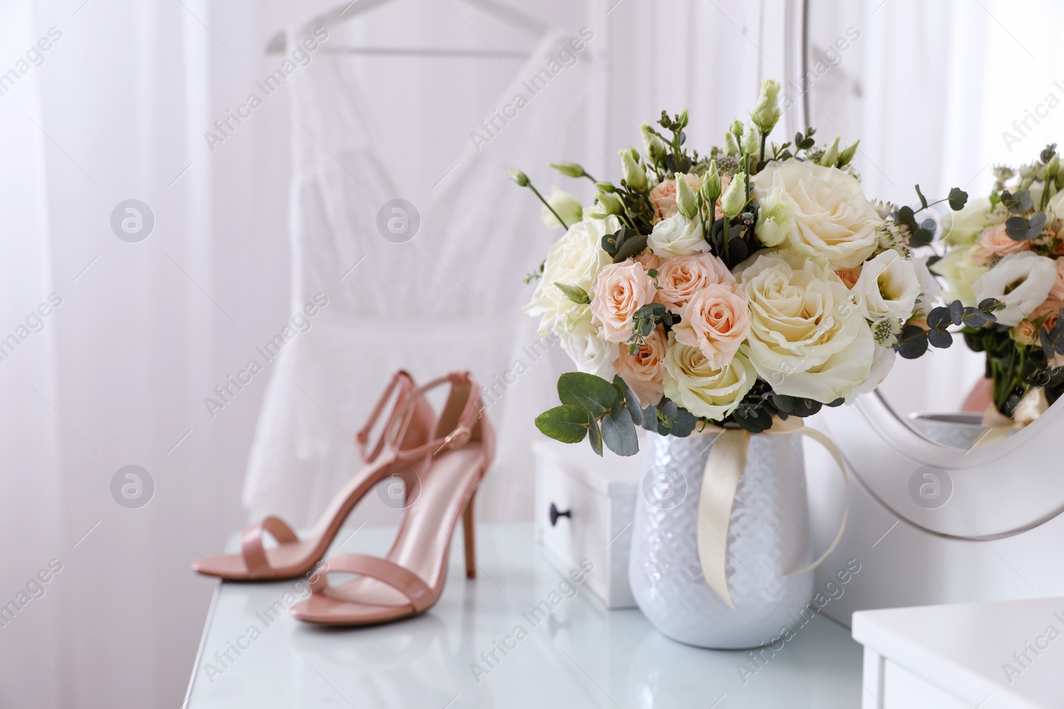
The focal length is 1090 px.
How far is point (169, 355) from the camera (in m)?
1.85
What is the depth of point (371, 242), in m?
1.70
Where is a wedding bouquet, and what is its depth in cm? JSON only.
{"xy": [729, 285], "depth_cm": 77.6}
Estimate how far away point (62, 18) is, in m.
1.73
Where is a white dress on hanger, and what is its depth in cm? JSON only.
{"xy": [409, 287], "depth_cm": 178.3}
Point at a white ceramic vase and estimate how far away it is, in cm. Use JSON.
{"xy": [749, 544], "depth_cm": 89.0}
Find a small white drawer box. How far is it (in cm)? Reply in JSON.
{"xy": [588, 515], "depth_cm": 110.2}
